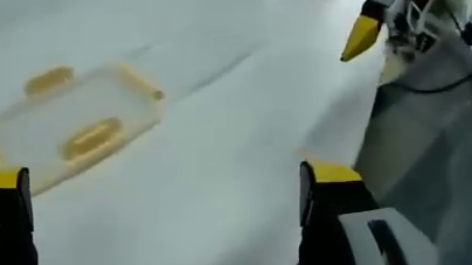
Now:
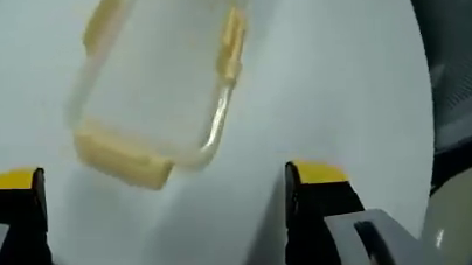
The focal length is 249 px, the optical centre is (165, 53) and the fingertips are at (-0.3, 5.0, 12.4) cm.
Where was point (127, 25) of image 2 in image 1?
[63, 97]
